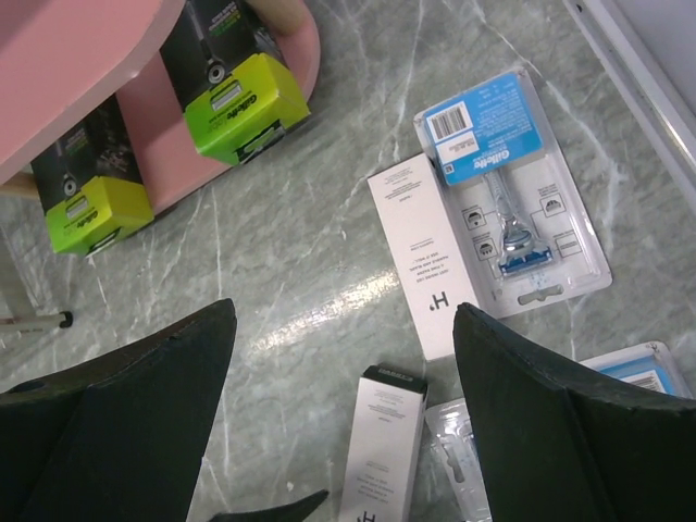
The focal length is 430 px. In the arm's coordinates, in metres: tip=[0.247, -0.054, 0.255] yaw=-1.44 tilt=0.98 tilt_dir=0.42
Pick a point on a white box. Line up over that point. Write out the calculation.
White box: at (389, 407)
Spot straight below the gripper: (464, 292)
Error right in the picture ≈ -0.058 m
Error up in the picture ≈ -0.097 m
Picture right, in the arm's axes = (cos(yaw), sin(yaw)) = (cos(-1.44), sin(-1.44)) = (0.130, -0.991)
Picture up, in the arm's axes = (-sin(yaw), cos(yaw)) = (0.991, 0.130)
Move = error right × picture right + error up × picture up = -0.058 × (0.130, -0.991) + (-0.097) × (0.991, 0.130) = (-0.104, 0.045) m
Goal = tip + move = (0.247, -0.054) + (-0.104, 0.045) = (0.143, -0.009) m
Length of the move = √((-0.104)² + 0.045²) = 0.113 m
Lined up to begin with (within 0.02 m)? 0.113 ≥ 0.02, so no
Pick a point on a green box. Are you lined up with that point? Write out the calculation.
Green box: at (240, 98)
Spot straight below the gripper: (464, 292)
Error right in the picture ≈ -0.174 m
Error up in the picture ≈ 0.169 m
Picture right, in the arm's axes = (cos(yaw), sin(yaw)) = (cos(-1.44), sin(-1.44)) = (0.130, -0.991)
Picture up, in the arm's axes = (-sin(yaw), cos(yaw)) = (0.991, 0.130)
Move = error right × picture right + error up × picture up = -0.174 × (0.130, -0.991) + 0.169 × (0.991, 0.130) = (0.145, 0.194) m
Goal = tip + move = (0.247, -0.054) + (0.145, 0.194) = (0.392, 0.140) m
Length of the move = √(0.145² + 0.194²) = 0.242 m
Lined up (within 0.02 m)? 0.242 ≥ 0.02, so no
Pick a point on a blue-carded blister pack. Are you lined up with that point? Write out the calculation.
Blue-carded blister pack: at (484, 129)
Spot straight below the gripper: (464, 292)
Error right in the picture ≈ 0.023 m
Error up in the picture ≈ 0.134 m
Picture right, in the arm's axes = (cos(yaw), sin(yaw)) = (cos(-1.44), sin(-1.44)) = (0.130, -0.991)
Picture up, in the arm's axes = (-sin(yaw), cos(yaw)) = (0.991, 0.130)
Move = error right × picture right + error up × picture up = 0.023 × (0.130, -0.991) + 0.134 × (0.991, 0.130) = (0.136, -0.005) m
Goal = tip + move = (0.247, -0.054) + (0.136, -0.005) = (0.383, -0.059) m
Length of the move = √(0.136² + (-0.005)²) = 0.136 m
Lined up (within 0.02 m)? 0.136 ≥ 0.02, so no
